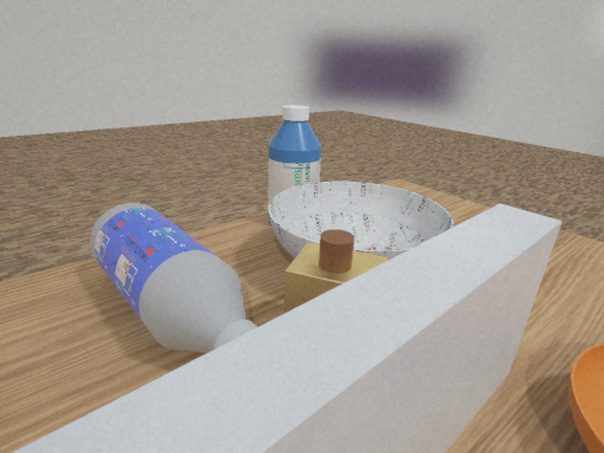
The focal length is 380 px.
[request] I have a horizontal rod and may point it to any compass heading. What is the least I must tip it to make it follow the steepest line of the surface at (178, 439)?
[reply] About 0°
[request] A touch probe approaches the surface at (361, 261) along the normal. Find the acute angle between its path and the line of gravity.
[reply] About 0°
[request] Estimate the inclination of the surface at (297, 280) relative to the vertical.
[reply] About 1°
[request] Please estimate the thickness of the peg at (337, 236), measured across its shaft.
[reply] About 22 mm
